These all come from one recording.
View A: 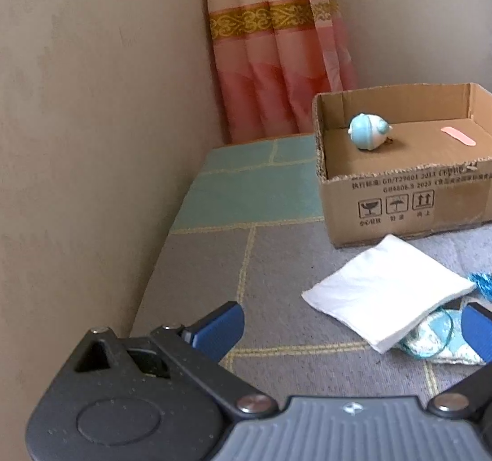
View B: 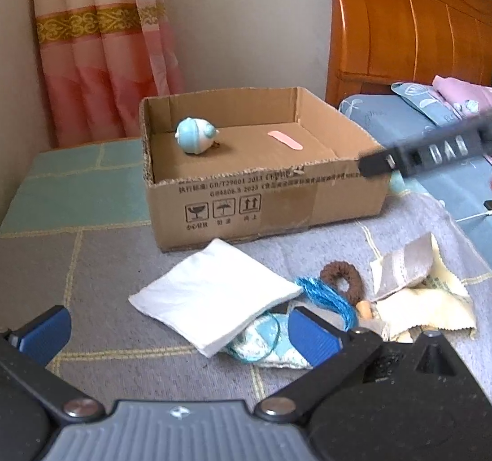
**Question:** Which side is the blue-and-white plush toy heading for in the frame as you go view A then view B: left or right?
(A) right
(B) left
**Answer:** (B)

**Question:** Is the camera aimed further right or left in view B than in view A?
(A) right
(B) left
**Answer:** (A)

